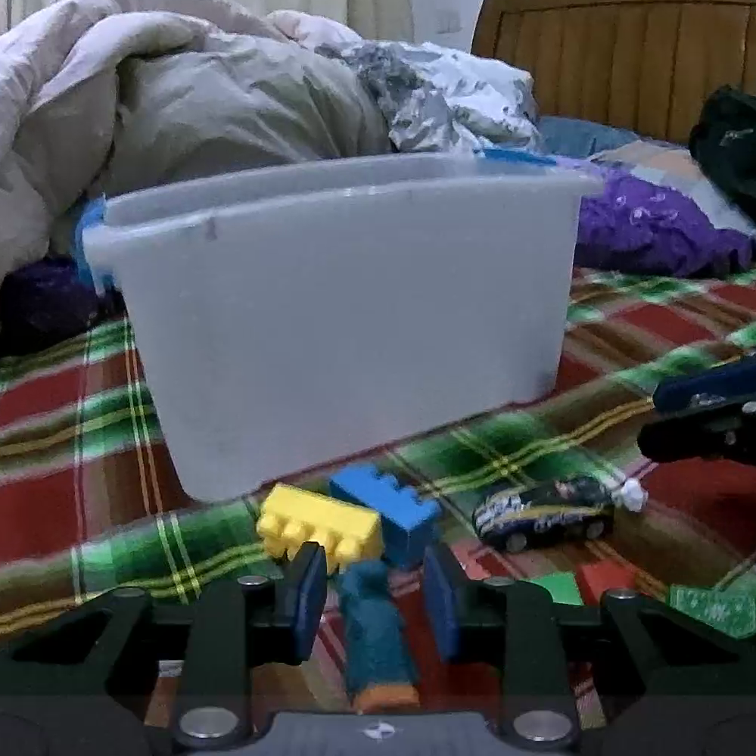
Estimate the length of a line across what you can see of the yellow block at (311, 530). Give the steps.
Actual size: about 5.3 cm
Edge pixels: (260, 516), (382, 550)
Size in the image = sqrt((382 - 260)^2 + (550 - 516)^2) = 127 px
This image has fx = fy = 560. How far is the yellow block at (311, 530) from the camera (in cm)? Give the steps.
Distance from the camera = focal length * actual size / size in the image = 560 * 5.3 / 127 = 23.4 cm
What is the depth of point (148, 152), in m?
0.494
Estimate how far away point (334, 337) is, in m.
0.257
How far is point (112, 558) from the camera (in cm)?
24.2
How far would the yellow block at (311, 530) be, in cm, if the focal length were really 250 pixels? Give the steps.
Distance from the camera = focal length * actual size / size in the image = 250 * 5.3 / 127 = 10.4 cm
